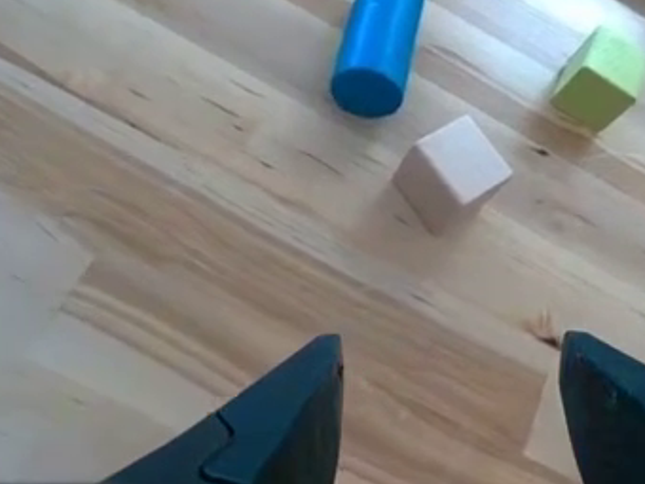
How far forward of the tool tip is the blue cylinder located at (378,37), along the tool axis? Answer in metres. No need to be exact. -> 0.16 m
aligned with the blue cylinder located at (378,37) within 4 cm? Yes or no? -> no
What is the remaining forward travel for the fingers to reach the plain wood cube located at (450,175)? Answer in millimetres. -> 130 mm
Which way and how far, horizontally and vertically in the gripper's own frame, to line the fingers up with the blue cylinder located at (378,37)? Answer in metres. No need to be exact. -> 0.02 m to the left, then 0.05 m up
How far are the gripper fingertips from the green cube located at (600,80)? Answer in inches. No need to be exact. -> 8 in
